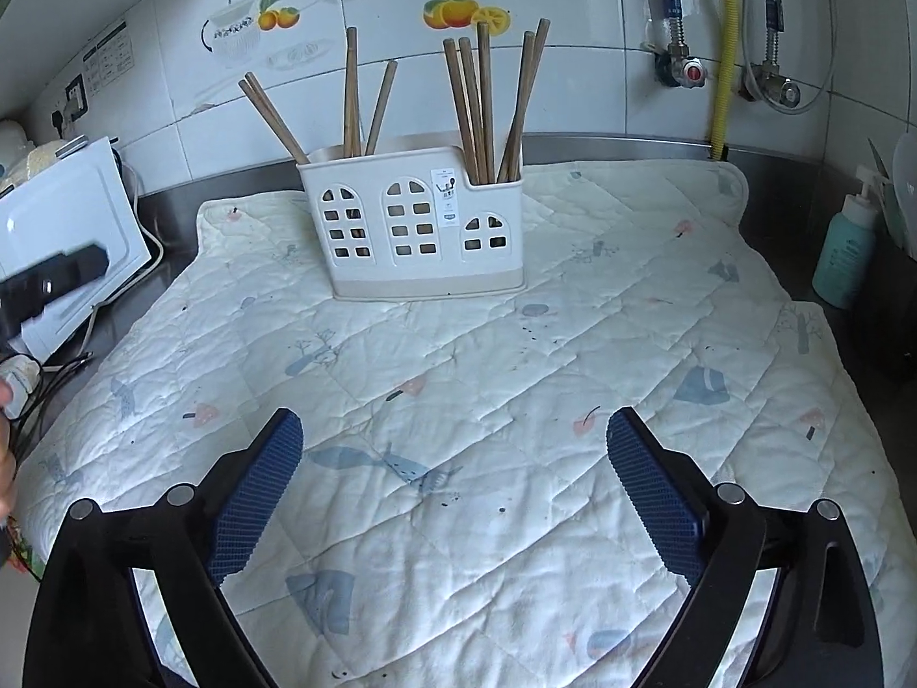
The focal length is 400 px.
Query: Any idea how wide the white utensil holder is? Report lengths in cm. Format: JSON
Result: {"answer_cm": 18.7}
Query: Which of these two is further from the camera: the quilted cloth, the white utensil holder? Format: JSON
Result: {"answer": "white utensil holder"}
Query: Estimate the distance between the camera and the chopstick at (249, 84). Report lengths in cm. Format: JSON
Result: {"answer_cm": 27.6}
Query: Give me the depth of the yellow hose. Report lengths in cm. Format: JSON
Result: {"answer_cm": 29.9}
